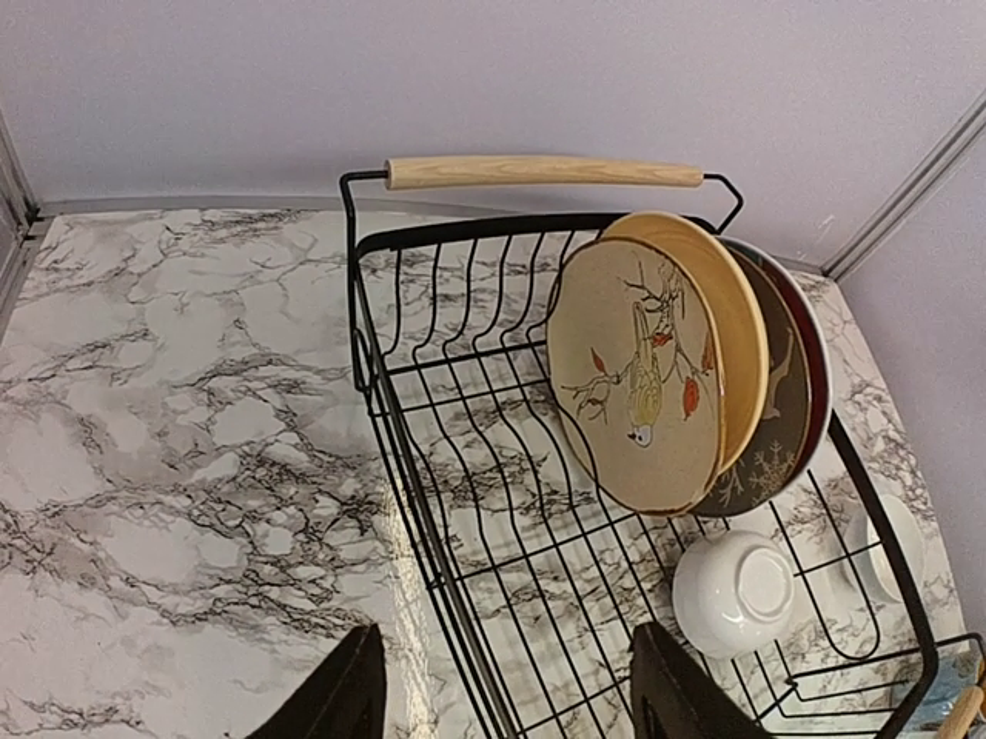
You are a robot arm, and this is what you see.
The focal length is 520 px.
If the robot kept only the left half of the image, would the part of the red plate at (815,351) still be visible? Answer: no
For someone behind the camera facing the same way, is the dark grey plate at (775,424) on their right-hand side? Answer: yes
